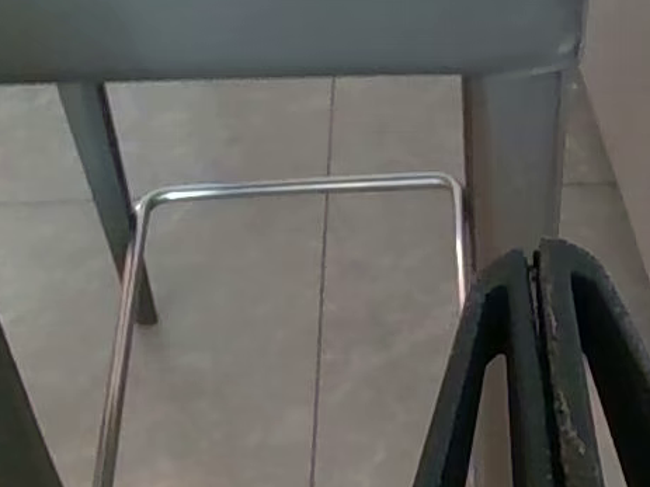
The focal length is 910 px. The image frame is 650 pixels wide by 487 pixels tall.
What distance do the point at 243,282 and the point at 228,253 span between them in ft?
0.205

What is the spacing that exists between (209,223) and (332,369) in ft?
1.045

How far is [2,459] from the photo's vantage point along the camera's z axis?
61.3 centimetres

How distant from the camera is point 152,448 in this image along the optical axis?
3.109 feet

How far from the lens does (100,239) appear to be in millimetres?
1220

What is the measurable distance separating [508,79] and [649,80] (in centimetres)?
54.2

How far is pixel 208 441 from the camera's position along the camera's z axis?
946 millimetres

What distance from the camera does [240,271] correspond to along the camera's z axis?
3.761ft

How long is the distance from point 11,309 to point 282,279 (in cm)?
32.0

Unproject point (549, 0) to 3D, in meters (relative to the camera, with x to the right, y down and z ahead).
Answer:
(0.100, -0.107, 0.396)

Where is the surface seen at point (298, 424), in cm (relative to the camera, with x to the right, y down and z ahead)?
(-2.4, 18.9, 94.9)

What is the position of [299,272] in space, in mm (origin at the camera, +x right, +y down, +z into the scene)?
(-26, 37, 1136)

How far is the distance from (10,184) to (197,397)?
50.7cm

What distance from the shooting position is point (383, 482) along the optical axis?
88.2 centimetres

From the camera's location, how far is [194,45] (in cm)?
42.4

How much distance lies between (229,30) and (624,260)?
2.616 ft

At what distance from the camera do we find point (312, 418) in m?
0.953

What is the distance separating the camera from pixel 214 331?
3.513 ft
